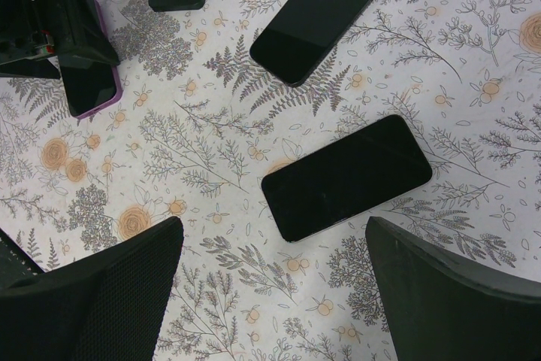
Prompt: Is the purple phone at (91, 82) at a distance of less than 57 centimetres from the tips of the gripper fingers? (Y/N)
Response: Y

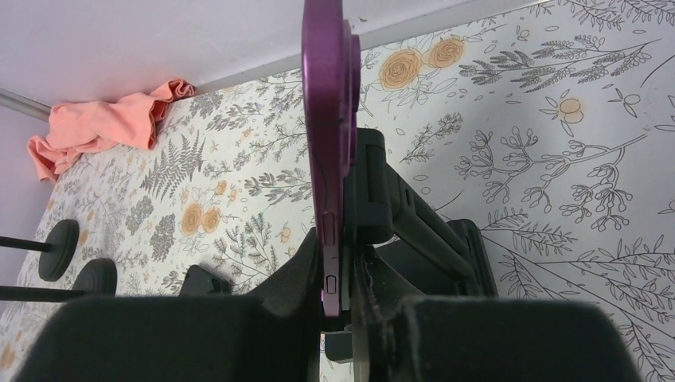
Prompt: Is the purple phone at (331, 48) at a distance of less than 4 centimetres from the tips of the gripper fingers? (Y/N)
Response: N

